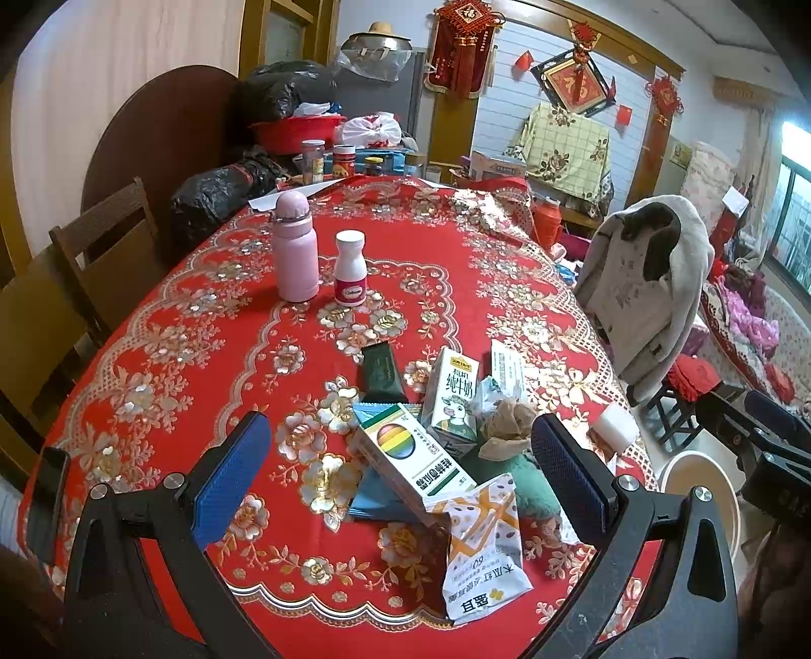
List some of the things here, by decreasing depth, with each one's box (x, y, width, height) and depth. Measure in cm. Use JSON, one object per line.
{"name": "green cloth", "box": [513, 102, 97, 101], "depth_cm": 216.6}
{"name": "gray jacket", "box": [574, 195, 140, 206], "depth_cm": 69.2}
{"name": "white plastic bottle", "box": [334, 230, 33, 77], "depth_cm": 42.9}
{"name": "pink bottle", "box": [272, 190, 47, 113], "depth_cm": 39.8}
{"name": "dark green packet", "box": [361, 342, 47, 62], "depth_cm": 33.5}
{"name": "white paper roll", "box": [591, 402, 49, 52], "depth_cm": 29.5}
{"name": "milk carton", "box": [420, 346, 59, 111], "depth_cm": 27.3}
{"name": "blue plastic packet", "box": [349, 402, 73, 121], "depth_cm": 23.7}
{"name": "crumpled brown paper", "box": [478, 398, 59, 63], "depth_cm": 23.5}
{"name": "green cloth", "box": [458, 442, 103, 78], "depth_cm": 21.4}
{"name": "white orange snack packet", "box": [425, 473, 107, 152], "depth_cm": 19.1}

